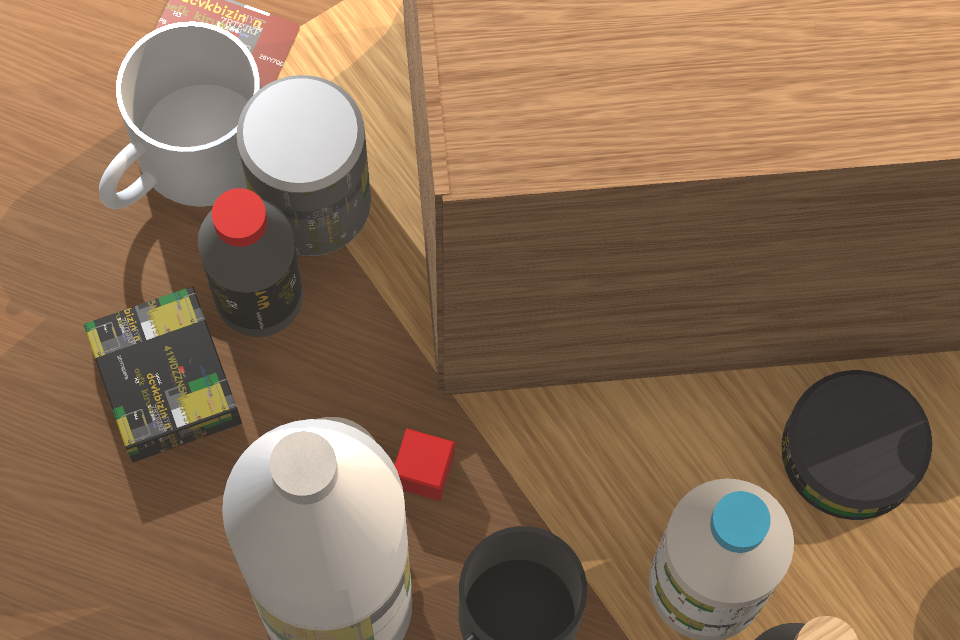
> Where along the depth axis is the bottle seen at (720, 559), counting from the camera in m? Answer in JSON.
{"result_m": 1.12}
> Could you work out the distance between the bottle seen at (720, 559) and the box seen at (162, 374) in m? Answer in JSON.
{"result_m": 0.36}
> How far back from the lens is the spot at (552, 201) in m? Answer in JSON.
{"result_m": 1.01}
> Determine the distance from the cube seen at (424, 463) to the spot at (344, 586). In m, please. Answer in JSON.
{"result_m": 0.24}
> how much farther is the cube seen at (424, 463) compared to the spot at (344, 586)
In m, please. Answer in JSON.
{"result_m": 0.23}
> what's the real distance the spot at (566, 333) to the can seen at (856, 444)
In m, please. Answer in JSON.
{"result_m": 0.19}
